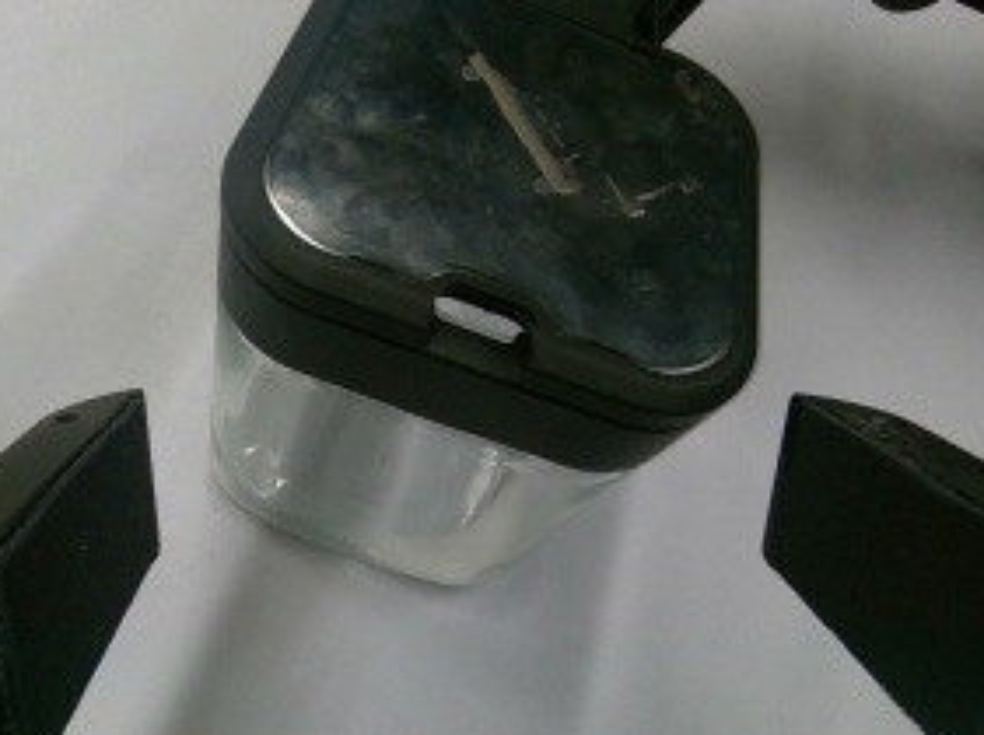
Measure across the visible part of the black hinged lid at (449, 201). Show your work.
Real span ~ 7.2 cm
Edge pixels: (241, 132), (753, 302)
Span in the image = sqrt((753 - 241)**2 + (302 - 132)**2) = 539 px
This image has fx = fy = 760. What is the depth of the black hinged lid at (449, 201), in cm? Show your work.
Depth = focal length * real span / span in the image = 760 * 7.2 / 539 = 10.2 cm
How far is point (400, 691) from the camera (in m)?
0.152
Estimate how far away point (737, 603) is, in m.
0.178
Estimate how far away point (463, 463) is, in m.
0.117
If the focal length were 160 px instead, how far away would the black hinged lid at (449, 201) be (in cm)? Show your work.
Depth = focal length * real span / span in the image = 160 * 7.2 / 539 = 2.1 cm
